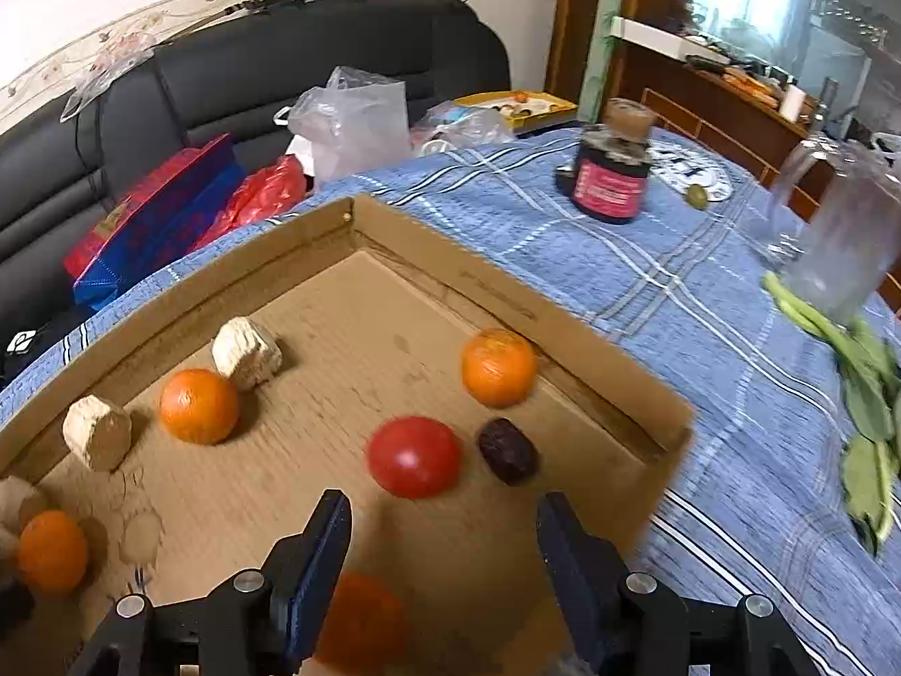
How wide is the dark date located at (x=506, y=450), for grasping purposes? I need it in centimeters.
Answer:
I'd say 1.8 centimeters.
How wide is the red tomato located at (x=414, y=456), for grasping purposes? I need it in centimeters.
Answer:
I'd say 3.4 centimeters.
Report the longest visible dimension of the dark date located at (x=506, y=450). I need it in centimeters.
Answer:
Roughly 2.7 centimeters at its longest.
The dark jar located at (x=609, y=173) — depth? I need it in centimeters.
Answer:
Its depth is about 24.5 centimeters.
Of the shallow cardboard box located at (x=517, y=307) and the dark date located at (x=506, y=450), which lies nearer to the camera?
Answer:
I'd say the dark date.
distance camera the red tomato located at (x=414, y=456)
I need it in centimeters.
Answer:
About 13.7 centimeters from the camera.
